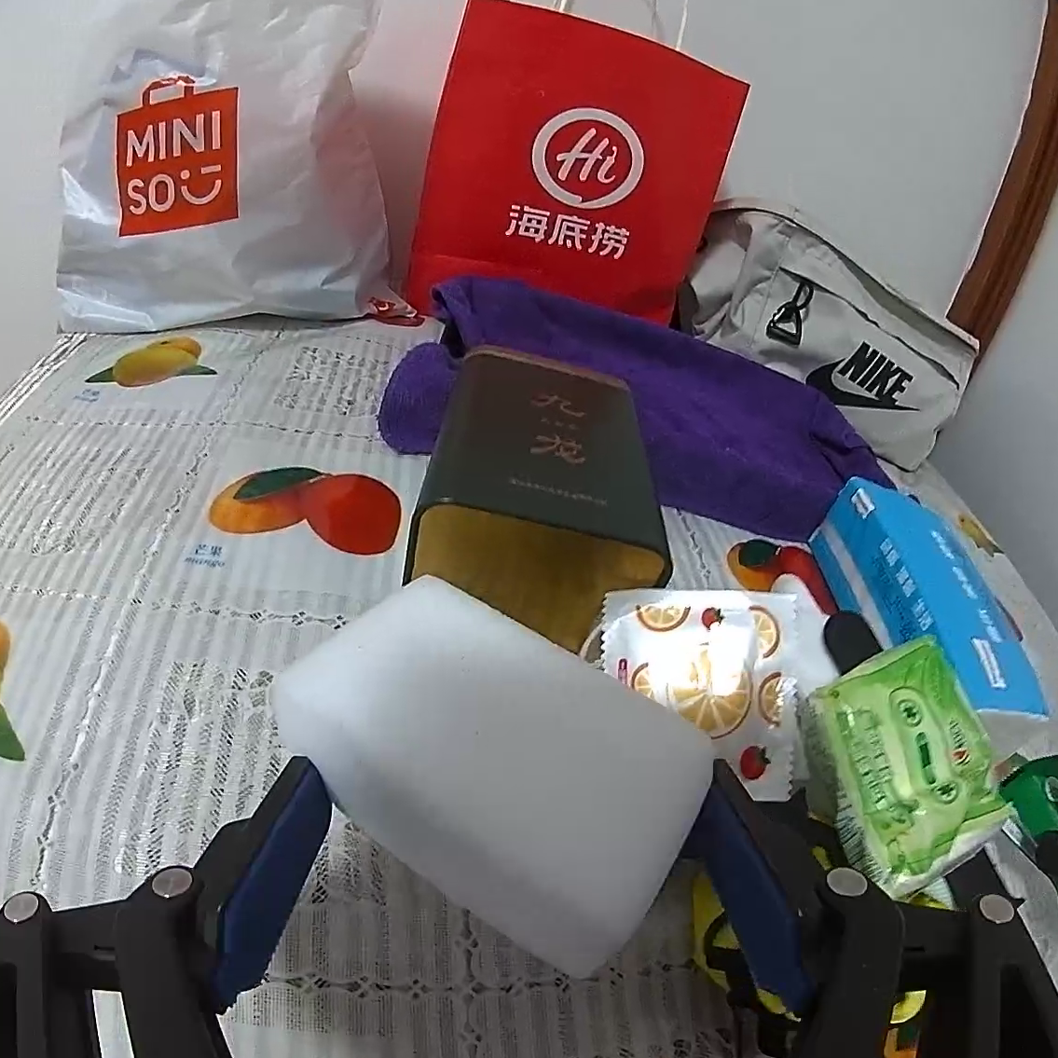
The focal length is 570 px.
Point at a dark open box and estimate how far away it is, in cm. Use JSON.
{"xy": [537, 491], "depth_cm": 16.9}
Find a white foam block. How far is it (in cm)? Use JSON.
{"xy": [490, 762], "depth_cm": 9.7}
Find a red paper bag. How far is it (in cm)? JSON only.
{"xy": [574, 156], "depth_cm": 32.0}
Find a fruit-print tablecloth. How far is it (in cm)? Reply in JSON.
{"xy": [99, 640], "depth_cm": 16.5}
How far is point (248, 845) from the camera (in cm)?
7.8
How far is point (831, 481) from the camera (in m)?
0.384
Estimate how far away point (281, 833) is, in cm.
8.4
